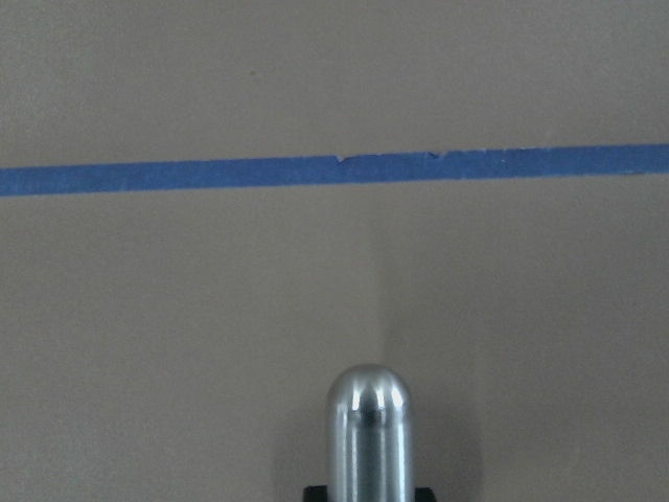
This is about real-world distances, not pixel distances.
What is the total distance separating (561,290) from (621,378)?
3.5cm

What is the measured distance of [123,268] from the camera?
0.556ft

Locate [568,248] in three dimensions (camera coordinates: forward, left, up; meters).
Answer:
(0.163, -0.078, 0.002)

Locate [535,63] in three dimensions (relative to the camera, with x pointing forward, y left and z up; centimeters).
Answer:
(16.3, -6.7, 6.4)

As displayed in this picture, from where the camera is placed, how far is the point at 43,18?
0.17 meters

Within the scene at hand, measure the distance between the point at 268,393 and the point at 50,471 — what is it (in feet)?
0.27

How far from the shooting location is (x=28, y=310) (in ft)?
0.56

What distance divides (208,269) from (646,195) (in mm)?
150

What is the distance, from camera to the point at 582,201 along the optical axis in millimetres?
162

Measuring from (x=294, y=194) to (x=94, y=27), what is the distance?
9.1 centimetres

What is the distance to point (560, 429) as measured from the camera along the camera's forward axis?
0.16 m

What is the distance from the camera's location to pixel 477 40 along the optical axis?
0.537 ft

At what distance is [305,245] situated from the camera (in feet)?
0.55

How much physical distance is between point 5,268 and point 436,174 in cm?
15.4

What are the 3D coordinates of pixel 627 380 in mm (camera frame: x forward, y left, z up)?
(162, -98, -42)

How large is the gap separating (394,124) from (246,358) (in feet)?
0.31

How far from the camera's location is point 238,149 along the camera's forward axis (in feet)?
0.55

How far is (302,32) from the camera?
6.54 inches
